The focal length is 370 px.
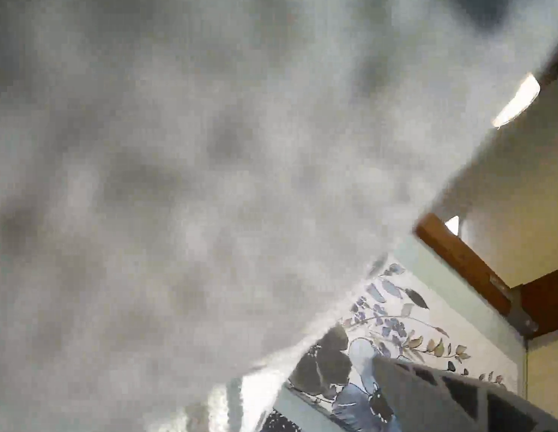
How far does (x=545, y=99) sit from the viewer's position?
12.904ft

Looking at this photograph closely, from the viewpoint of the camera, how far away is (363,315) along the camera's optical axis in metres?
1.409

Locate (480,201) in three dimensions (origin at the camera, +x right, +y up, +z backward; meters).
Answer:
(2.034, 0.169, -3.688)

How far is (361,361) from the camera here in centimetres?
128.1

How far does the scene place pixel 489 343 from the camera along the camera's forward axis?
173.3cm

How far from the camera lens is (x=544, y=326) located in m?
1.948

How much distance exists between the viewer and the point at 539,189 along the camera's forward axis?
3.008 meters

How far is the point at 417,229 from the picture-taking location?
6.453 ft

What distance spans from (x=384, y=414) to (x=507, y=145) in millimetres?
3875

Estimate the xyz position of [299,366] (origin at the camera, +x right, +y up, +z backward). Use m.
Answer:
(0.071, -0.485, -1.146)

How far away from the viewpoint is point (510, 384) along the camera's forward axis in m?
1.663

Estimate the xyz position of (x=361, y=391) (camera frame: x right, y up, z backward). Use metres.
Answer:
(0.292, -0.601, -1.209)

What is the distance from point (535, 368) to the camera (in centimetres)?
183.3
